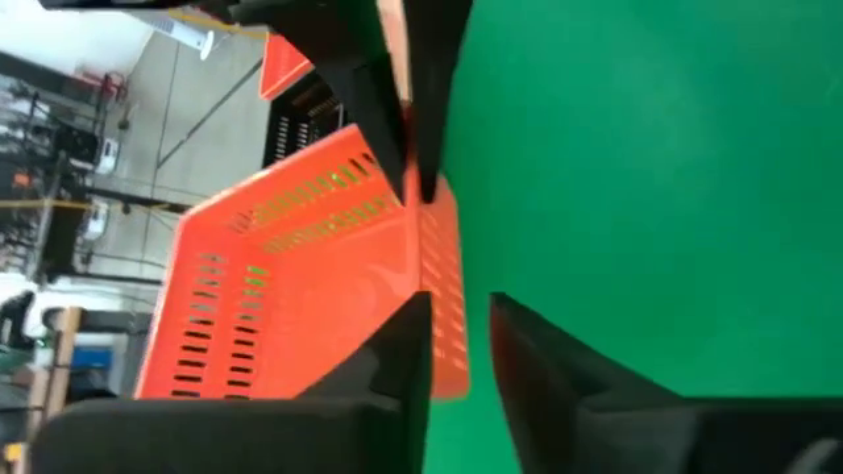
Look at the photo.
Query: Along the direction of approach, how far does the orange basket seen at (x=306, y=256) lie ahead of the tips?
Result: Estimated 5.4 inches.
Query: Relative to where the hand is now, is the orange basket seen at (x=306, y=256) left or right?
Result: Hmm, left.
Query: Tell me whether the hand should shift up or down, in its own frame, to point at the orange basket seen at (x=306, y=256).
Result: You'd move down.
